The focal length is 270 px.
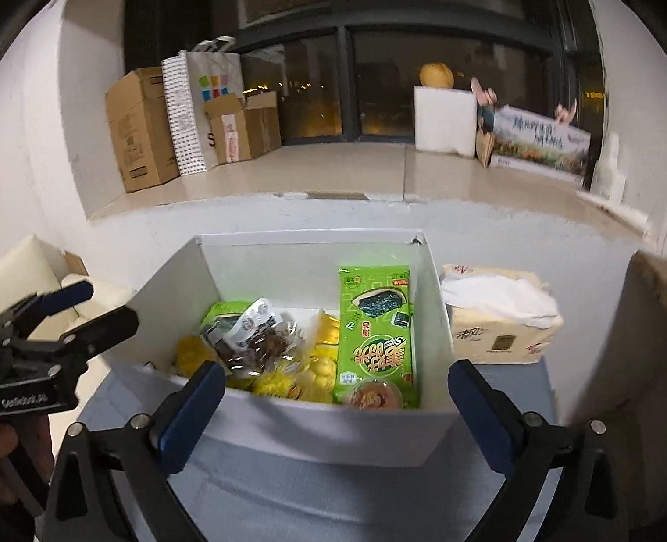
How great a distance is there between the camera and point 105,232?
572 millimetres

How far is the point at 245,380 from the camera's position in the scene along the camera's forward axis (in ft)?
0.81

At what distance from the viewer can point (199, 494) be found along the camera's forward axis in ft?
0.52

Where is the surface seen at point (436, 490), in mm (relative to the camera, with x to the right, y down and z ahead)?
(88, 184, 160)

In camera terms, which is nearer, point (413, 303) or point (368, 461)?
point (368, 461)

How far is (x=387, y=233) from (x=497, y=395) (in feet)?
0.75

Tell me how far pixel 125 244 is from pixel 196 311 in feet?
1.55

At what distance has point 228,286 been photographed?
365 millimetres

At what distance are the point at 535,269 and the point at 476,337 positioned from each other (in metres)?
0.22

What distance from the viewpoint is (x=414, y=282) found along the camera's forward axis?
296 mm

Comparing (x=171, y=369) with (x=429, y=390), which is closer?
(x=429, y=390)

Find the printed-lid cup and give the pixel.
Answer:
(372, 395)

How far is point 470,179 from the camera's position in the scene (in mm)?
428

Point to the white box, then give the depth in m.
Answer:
(304, 430), 0.145 m

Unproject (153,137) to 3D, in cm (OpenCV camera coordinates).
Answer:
(-51.9, -39.5, 58.4)

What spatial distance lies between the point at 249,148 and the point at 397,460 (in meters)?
0.78

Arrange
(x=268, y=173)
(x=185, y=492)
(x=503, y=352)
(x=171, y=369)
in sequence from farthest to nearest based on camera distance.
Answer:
(x=268, y=173) > (x=171, y=369) > (x=503, y=352) > (x=185, y=492)

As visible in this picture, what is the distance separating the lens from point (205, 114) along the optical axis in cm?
63.9

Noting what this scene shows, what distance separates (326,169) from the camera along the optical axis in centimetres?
51.1
